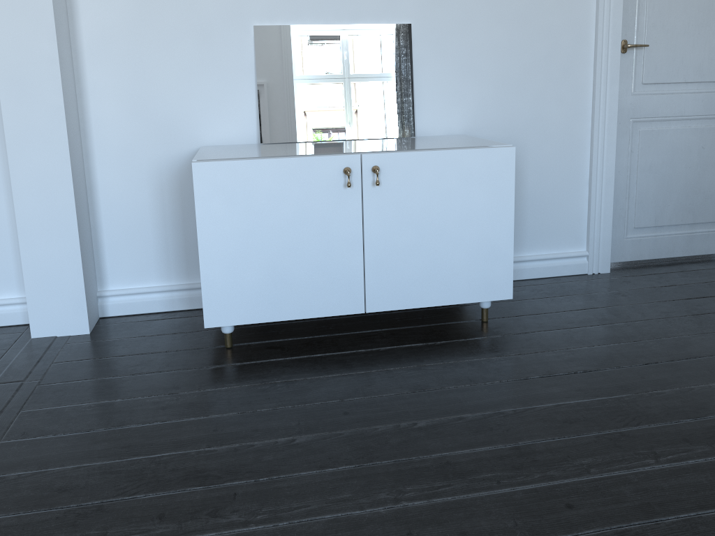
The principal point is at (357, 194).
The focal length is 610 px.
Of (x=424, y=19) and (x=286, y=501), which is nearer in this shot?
(x=286, y=501)

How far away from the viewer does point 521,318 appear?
2565 mm

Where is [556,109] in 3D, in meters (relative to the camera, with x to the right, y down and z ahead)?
(0.95, -0.41, 2.95)

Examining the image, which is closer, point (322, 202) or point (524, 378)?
point (524, 378)

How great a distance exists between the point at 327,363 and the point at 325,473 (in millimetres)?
629

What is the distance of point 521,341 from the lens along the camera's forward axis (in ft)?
7.67

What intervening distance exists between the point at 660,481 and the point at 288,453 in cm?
95

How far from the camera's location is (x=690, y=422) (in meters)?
1.77

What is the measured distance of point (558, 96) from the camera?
294 cm

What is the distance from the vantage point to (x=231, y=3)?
8.53 ft

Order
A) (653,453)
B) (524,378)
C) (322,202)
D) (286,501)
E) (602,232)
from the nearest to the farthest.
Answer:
(286,501) < (653,453) < (524,378) < (322,202) < (602,232)

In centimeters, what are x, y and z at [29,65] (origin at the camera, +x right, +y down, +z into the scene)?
(-124, -49, 232)

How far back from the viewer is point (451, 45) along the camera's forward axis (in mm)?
2803

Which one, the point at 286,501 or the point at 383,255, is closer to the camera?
the point at 286,501

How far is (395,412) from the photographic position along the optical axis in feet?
6.13

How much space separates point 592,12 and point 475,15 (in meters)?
0.58

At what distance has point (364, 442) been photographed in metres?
1.72

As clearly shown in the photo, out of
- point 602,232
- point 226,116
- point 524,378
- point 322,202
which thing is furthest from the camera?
point 602,232

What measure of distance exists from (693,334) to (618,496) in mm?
1131

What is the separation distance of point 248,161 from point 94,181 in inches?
34.1

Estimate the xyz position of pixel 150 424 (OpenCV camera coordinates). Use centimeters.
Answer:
(-62, 69, 184)

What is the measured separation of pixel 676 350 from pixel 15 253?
8.73ft

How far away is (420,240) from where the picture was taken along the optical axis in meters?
2.34
